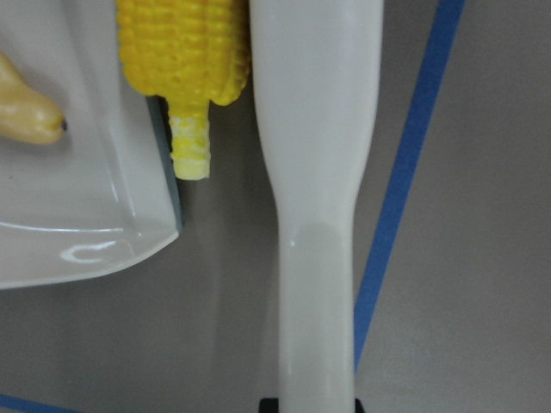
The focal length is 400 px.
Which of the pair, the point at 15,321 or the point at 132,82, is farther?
the point at 15,321

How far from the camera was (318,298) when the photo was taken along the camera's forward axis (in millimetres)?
123

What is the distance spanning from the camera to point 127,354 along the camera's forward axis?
229 mm

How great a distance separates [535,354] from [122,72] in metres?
0.245

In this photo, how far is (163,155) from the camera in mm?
189

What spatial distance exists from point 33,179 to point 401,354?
21.0 cm

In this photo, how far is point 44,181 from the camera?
20.0 centimetres

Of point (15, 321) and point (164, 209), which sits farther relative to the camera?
point (15, 321)

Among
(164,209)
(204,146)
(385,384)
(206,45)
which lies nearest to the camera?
(206,45)

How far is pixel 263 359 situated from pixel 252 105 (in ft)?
0.450

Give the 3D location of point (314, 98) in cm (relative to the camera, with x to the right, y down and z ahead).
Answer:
(1.1, -3.1, 11.6)

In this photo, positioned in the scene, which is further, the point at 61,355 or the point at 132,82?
the point at 61,355

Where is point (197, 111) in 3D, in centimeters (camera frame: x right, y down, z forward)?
(-2.9, -3.5, 14.8)

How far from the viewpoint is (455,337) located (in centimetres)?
20.5

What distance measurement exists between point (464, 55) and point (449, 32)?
0.037 feet

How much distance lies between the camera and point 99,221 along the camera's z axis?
20.4 centimetres

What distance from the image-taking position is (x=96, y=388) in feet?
0.786

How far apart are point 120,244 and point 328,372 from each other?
12.9 centimetres

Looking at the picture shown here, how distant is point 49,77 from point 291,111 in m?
0.130

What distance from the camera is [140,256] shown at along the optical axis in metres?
0.200

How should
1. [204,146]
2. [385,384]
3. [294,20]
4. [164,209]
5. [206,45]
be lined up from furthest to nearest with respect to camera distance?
[385,384]
[164,209]
[204,146]
[206,45]
[294,20]

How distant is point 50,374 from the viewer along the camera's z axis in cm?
24.0

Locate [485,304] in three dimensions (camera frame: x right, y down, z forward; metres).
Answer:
(0.104, 0.049, 0.197)
